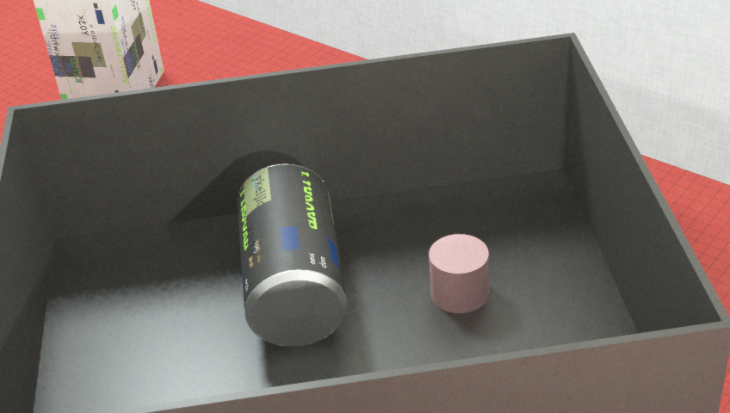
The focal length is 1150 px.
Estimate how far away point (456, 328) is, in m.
0.763
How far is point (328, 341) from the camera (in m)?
0.763
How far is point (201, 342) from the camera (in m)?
0.770
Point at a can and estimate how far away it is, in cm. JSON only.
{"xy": [289, 256], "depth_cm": 73.1}
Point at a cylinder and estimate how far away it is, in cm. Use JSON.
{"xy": [459, 273], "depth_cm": 75.2}
